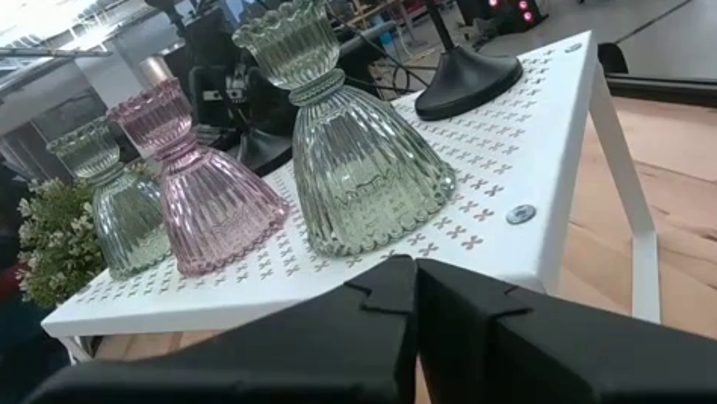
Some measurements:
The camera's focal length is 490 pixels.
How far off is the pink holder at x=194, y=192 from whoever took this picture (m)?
Approx. 0.248m.

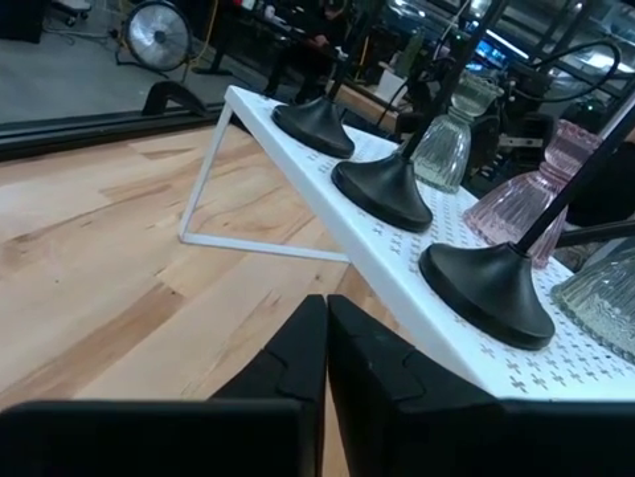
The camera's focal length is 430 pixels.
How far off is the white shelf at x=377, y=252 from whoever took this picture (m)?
Approx. 0.203m.

